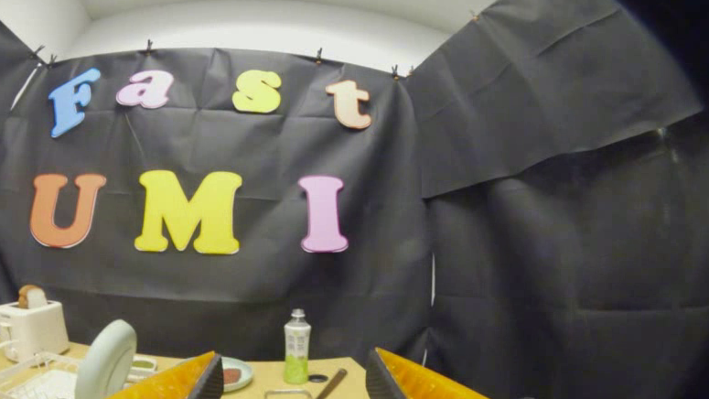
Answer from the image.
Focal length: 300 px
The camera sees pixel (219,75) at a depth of 41 inches.
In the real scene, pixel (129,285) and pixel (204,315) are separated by 11 inches, point to point.
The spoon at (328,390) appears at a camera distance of 12 inches.
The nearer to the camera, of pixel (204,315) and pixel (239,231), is pixel (204,315).
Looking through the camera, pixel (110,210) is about 29 inches away.
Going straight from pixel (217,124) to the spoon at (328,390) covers 40 inches.
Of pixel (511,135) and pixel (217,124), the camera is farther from pixel (217,124).
